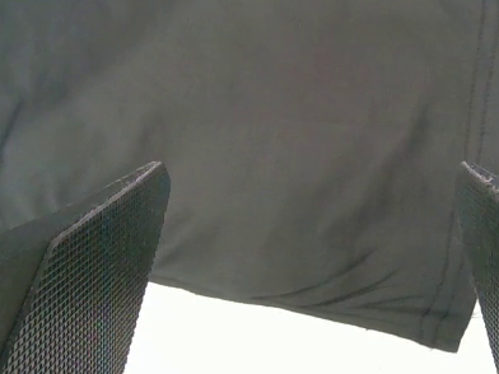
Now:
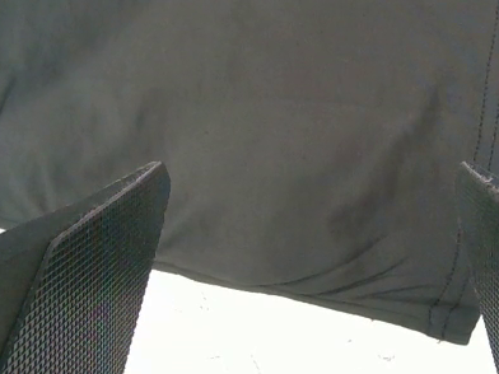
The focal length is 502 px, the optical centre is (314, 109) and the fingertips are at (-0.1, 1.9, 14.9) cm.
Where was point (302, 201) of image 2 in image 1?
[298, 216]
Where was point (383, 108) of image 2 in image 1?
[376, 127]
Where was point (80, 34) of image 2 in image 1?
[87, 58]
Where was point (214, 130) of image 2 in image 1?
[215, 149]
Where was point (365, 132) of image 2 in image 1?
[359, 150]
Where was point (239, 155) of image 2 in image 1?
[239, 172]
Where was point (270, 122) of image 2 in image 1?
[268, 141]
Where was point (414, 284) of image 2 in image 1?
[406, 295]
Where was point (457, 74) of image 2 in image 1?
[444, 94]
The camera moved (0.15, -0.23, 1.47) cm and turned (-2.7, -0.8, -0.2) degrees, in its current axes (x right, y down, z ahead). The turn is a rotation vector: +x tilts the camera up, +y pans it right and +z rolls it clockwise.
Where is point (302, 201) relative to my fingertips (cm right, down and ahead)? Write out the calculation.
In image 1: (298, 216)
Lens distortion: small
Corrected for the turn = (298, 216) rotated by (2.7, 0.8, 0.2) degrees = (305, 191)
Parallax in y = 191 − 201 = -10 px
Pixels from centre = 191 − 109 = 82 px
Depth = (focal length × move down − pixels from centre × move ahead) / parallax = (502 × (-0.23) − 82 × 1.47) / (-10) = (-115.46 − 120.54) / (-10) = -236 / (-10) = 23.6 cm
Right of the camera = (x − centre x) × depth / focal length = (302 − 314) × 23.6 / 502 = -0.6 cm
Down from the camera = (y − centre y) × depth / focal length = (201 − 109) × 23.6 / 502 = 4.3 cm
Offset = (right, down, depth) − fingertips = (-0.6, 4.3, 23.6) − (-0.1, 1.9, 14.9) = (-0.5, 2.4, 8.7) cm
If I closed now, would that point be between the fingertips? no
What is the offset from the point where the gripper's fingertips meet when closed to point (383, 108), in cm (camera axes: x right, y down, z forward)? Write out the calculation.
In image 1: (376, 127)
Lens distortion: small
Corrected for the turn = (376, 127) rotated by (2.7, 0.8, 0.2) degrees = (383, 104)
Parallax in y = 104 − 108 = -4 px, too small to triangulate
Estimated depth ≈ 23.1 cm
Right of the camera = (x − centre x) × depth / focal length = (383 − 314) × 23.1 / 502 = 3.2 cm
Down from the camera = (y − centre y) × depth / focal length = (108 − 109) × 23.1 / 502 = 0.0 cm
Offset = (right, down, depth) − fingertips = (3.2, 0.0, 23.1) − (-0.1, 1.9, 14.9) = (3.3, -1.9, 8.2) cm
If I closed now, would that point be between the fingertips? no
